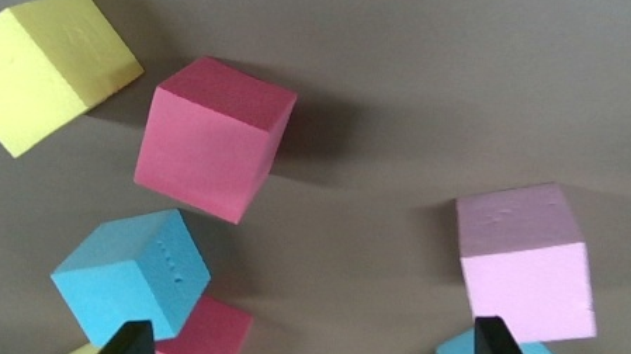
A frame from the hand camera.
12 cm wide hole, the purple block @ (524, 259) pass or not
yes
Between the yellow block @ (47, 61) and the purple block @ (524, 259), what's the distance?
~25.8 cm
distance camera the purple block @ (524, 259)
~27.3 cm
